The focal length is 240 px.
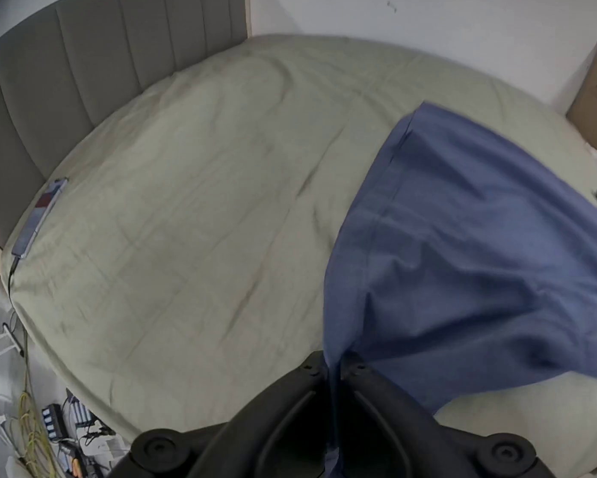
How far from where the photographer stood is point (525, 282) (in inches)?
5.68

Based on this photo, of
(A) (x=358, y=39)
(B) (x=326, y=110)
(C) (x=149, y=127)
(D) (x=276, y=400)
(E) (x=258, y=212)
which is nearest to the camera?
(D) (x=276, y=400)

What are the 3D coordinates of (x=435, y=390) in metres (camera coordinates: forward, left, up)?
(0.120, -0.086, -0.099)

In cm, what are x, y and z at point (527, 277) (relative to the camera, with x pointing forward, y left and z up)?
(14.8, -20.2, -3.3)

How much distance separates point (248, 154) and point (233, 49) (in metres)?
0.716

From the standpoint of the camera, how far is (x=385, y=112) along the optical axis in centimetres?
31.0

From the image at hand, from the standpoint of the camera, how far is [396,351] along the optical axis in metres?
0.132

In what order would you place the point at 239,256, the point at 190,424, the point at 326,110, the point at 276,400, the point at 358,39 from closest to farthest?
the point at 276,400
the point at 190,424
the point at 239,256
the point at 326,110
the point at 358,39

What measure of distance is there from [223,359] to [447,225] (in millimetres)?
211

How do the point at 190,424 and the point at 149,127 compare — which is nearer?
the point at 190,424

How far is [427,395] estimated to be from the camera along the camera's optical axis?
0.119m

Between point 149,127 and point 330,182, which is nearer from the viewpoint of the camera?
point 330,182

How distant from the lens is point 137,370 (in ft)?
0.436

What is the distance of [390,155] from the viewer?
24.8 cm

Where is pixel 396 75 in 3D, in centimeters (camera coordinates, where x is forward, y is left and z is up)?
(43.0, -20.1, 36.9)

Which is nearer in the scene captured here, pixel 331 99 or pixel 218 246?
pixel 218 246

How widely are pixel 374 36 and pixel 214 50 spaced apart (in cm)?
61.6

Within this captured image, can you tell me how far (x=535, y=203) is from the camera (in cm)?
20.5

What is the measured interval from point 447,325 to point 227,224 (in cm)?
18.9

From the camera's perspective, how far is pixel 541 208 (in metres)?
0.199

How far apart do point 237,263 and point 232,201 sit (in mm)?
66

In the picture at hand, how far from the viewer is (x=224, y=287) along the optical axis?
16.8cm

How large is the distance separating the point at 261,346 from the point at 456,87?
2.130 ft
